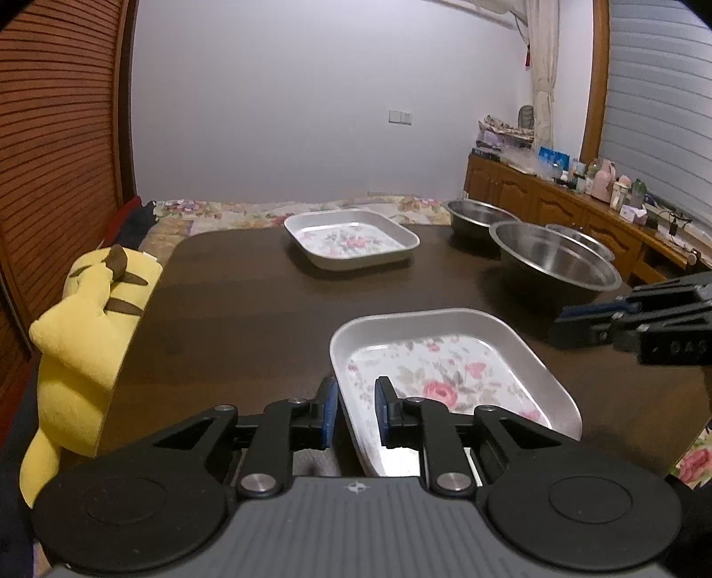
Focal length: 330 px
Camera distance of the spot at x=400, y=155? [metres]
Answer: 2.13
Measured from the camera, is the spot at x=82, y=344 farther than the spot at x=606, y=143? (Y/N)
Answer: N
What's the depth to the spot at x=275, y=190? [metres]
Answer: 2.06
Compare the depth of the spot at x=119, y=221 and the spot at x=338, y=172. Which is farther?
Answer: spot at x=338, y=172
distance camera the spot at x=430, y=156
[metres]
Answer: 2.17
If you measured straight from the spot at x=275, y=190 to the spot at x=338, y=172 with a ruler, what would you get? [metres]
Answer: 0.44
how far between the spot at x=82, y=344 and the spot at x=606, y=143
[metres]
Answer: 2.46
